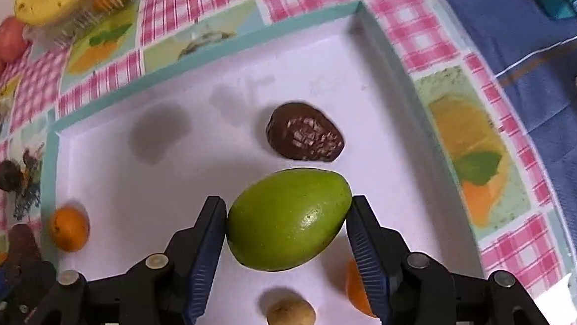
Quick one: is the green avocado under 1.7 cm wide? no
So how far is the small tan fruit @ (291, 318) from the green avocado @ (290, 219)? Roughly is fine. about 8 cm
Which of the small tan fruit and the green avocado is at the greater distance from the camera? the small tan fruit
